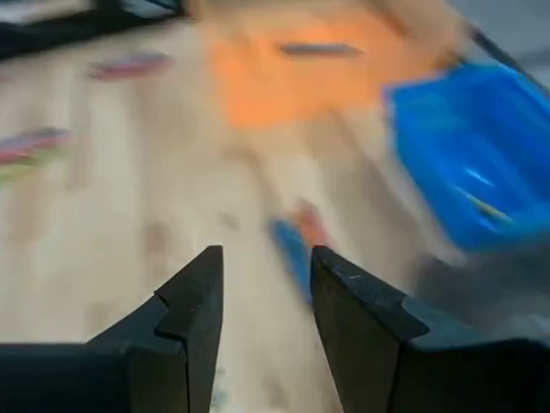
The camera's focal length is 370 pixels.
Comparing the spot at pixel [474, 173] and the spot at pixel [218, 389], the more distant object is the spot at pixel [474, 173].
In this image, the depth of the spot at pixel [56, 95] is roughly 0.45 m.
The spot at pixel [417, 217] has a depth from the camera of 0.33 m.
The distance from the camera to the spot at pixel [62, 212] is 0.34 m.
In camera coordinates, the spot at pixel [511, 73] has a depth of 0.34 m.
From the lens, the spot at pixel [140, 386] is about 0.03 m away.
